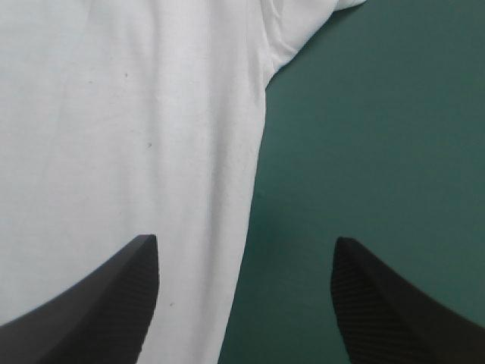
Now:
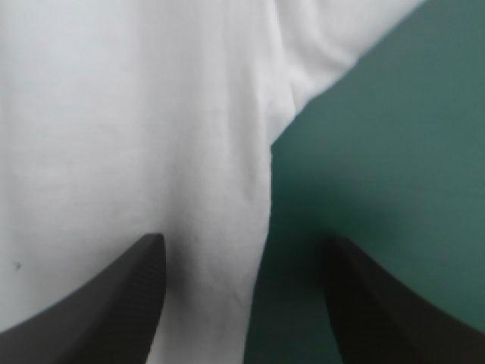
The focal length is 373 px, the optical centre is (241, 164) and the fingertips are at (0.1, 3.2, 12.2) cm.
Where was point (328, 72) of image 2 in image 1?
[286, 56]
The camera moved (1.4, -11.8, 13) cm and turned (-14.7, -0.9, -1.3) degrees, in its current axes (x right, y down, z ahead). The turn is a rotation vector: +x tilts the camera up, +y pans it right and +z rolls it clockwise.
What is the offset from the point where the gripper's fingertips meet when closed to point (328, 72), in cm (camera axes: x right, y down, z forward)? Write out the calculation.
Match in image 1: (286, 56)
Lens distortion: small
Without the rotation = (286, 56) rotated by (14.7, 0.9, 1.3) degrees = (302, -58)
Disparity in y = -58 - 72 = -130 px
Pixels from centre = -58 - 164 = -222 px
Depth = (focal length · move down - pixels from centre · move ahead) / disparity = (373 · (-11.8) - (-222) · 13) / (-130) = (-4401.4 - (-2886)) / (-130) = -1515.4 / (-130) = 11.7 cm
Right of the camera = (x - centre x) · depth / focal length = (328 - 241) · 11.7 / 373 = 2.7 cm
Down from the camera = (y - centre y) · depth / focal length = (72 - 164) · 11.7 / 373 = -2.9 cm
From the fingertips = (right, down, depth) - fingertips = (2.7, -2.9, 11.7) - (0.1, 3.2, 12.2) = (2.6, -6.1, -0.5) cm
Would the fingertips close on that exact spot? no
